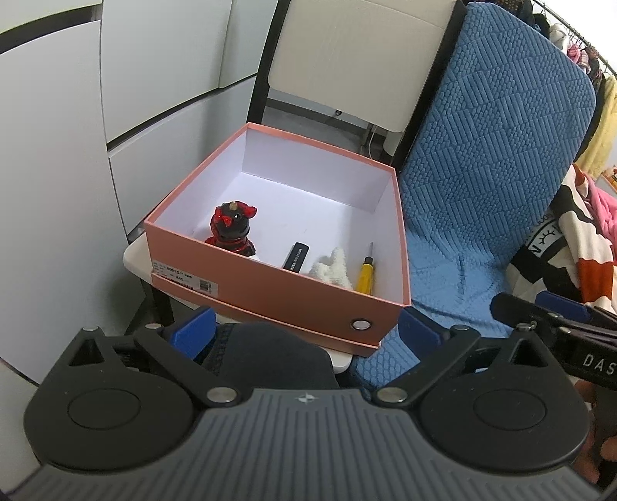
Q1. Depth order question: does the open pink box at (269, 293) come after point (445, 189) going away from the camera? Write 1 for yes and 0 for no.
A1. 0

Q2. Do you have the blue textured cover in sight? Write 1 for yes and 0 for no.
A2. 1

